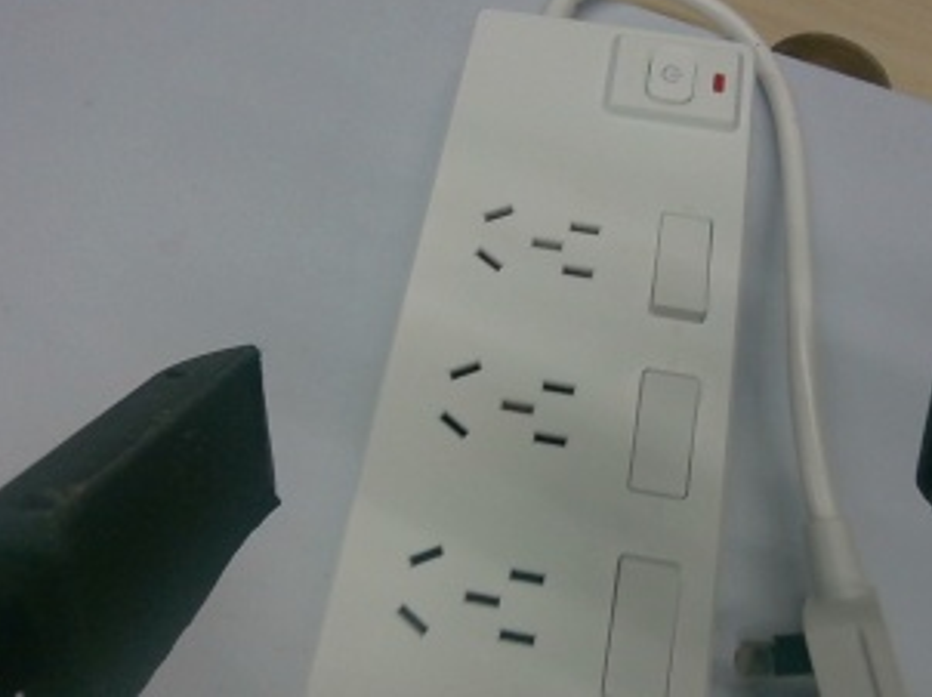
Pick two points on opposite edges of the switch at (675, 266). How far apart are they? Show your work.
Real size ≈ 1.3 cm
Endpoints: (655, 264), (707, 271)
Size in pixels = √((707 − 655)² + (271 − 264)²) = 52 px
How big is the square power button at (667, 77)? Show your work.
Real size ≈ 3.6 cm
Endpoints: (613, 70), (738, 88)
Size in pixels = √((738 − 613)² + (88 − 70)²) = 126 px
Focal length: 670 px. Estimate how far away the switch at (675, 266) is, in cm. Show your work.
Distance from the camera = focal length × real size / size in pixels = 670 × 1.3 / 52 = 16.8 cm
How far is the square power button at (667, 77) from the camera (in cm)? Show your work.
Distance from the camera = focal length × real size / size in pixels = 670 × 3.6 / 126 = 19.1 cm
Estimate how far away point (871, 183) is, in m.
0.210
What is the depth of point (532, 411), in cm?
16.2
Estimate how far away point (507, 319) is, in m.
0.170
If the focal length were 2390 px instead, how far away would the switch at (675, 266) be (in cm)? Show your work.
Distance from the camera = focal length × real size / size in pixels = 2390 × 1.3 / 52 = 59.8 cm
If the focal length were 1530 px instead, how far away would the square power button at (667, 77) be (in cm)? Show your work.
Distance from the camera = focal length × real size / size in pixels = 1530 × 3.6 / 126 = 43.7 cm
